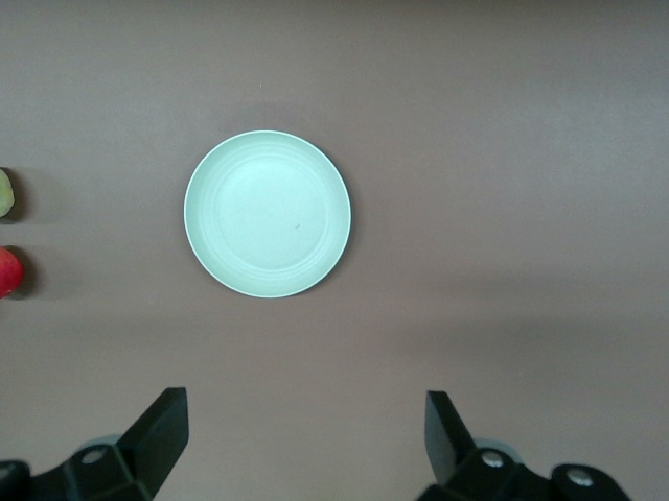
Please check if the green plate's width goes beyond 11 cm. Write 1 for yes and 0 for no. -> 1
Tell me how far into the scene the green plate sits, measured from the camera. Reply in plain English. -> Estimated at 56.1 cm.
